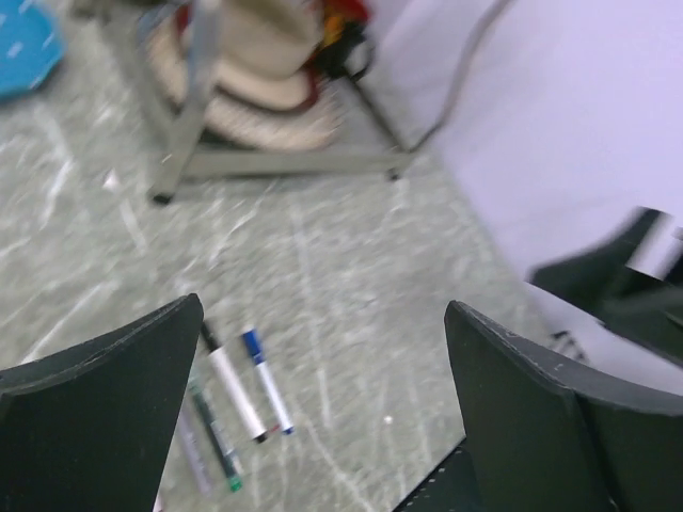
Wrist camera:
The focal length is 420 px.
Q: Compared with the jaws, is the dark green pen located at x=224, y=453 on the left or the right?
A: Left.
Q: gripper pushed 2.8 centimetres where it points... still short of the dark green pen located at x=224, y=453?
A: No.
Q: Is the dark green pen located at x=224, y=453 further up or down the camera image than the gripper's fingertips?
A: Down.
